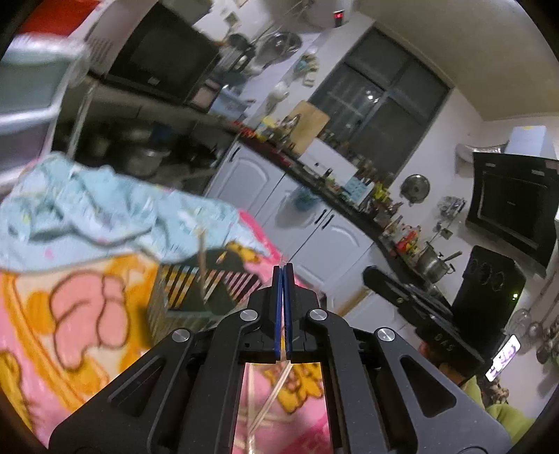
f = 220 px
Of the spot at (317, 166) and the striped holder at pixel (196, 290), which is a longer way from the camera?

spot at (317, 166)

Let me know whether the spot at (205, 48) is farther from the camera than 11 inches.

Yes

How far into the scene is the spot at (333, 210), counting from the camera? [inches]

58.3

